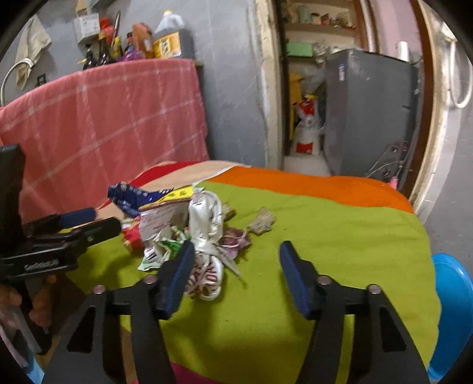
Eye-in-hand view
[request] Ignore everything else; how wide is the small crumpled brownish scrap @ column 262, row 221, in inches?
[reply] roughly 0.8 in
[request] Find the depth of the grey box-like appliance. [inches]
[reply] roughly 27.1 in
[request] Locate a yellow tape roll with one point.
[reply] not found
